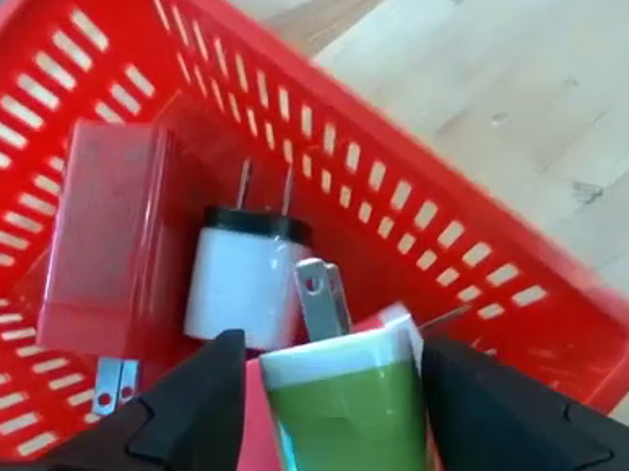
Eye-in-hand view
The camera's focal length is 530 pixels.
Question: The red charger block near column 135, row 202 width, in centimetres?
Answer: 3 cm

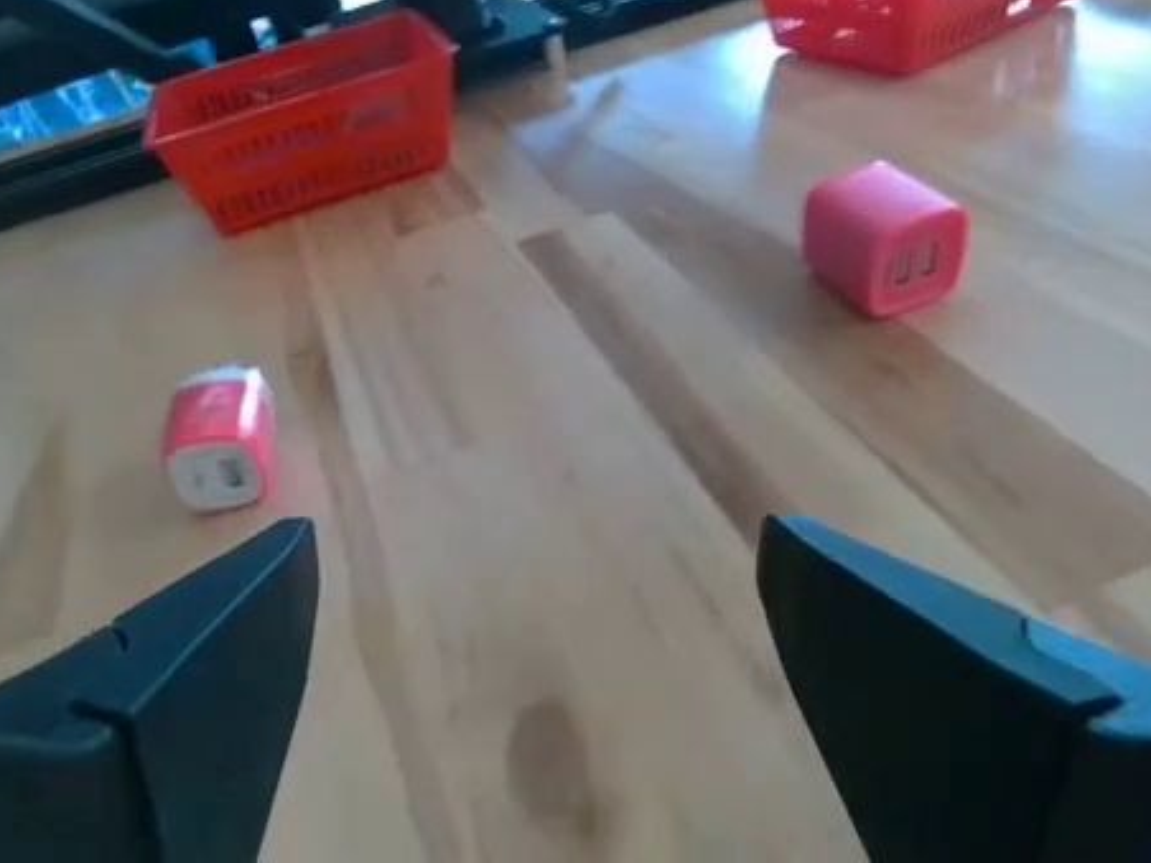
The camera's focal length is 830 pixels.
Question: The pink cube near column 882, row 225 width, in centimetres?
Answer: 5 cm

